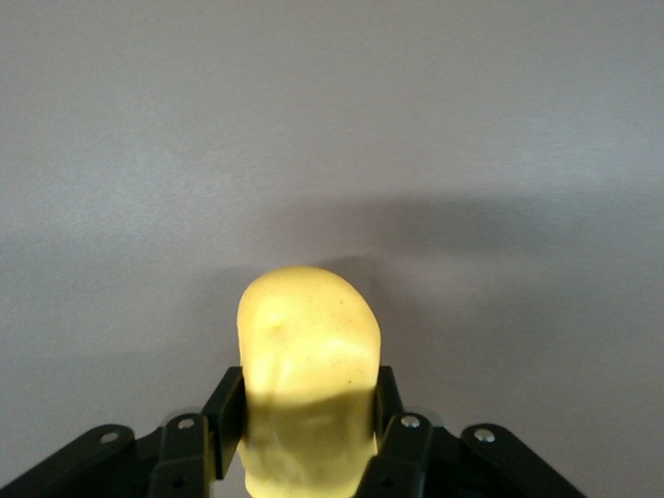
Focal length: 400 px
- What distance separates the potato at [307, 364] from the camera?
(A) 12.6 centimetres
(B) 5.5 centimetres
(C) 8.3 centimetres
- A
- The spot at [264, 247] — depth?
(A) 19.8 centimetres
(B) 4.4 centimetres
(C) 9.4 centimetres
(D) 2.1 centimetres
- A
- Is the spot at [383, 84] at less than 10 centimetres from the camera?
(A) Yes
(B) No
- B
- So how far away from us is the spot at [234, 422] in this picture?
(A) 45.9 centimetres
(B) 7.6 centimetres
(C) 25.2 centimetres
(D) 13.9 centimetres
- D
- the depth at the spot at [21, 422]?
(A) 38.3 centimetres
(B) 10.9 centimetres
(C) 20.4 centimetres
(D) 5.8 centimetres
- C
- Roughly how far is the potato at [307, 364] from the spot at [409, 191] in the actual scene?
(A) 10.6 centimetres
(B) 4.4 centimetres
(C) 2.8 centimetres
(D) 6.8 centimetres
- A
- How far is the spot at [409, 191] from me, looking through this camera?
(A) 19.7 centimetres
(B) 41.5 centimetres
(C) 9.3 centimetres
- A
